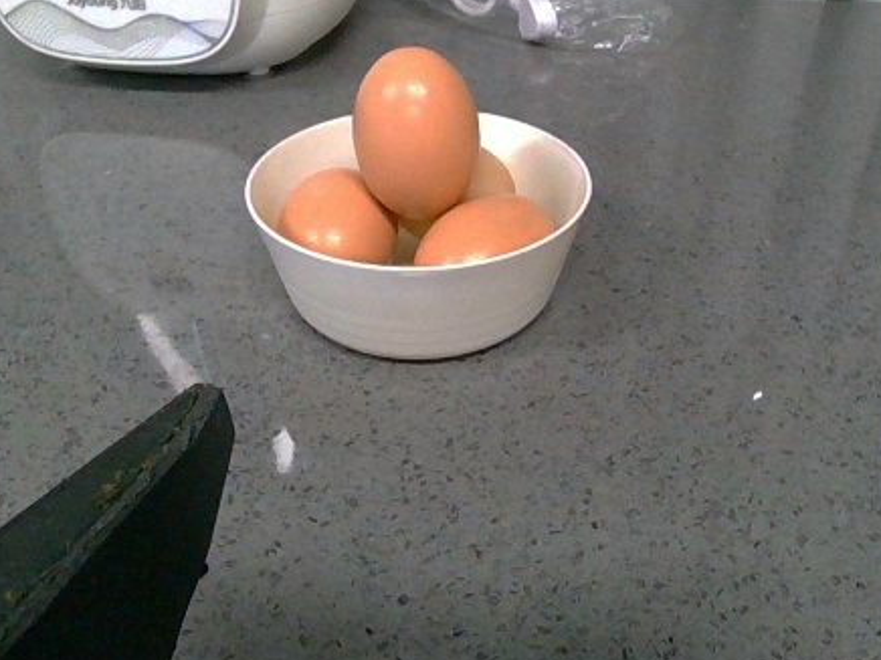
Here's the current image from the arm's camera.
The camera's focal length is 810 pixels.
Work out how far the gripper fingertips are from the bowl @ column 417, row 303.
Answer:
14.4 cm
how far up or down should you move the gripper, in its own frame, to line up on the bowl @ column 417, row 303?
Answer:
down by 7.1 cm
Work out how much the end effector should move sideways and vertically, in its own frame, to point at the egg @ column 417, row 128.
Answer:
left by 2.9 cm, then down by 3.1 cm
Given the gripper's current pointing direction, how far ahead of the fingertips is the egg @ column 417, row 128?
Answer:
16.4 cm
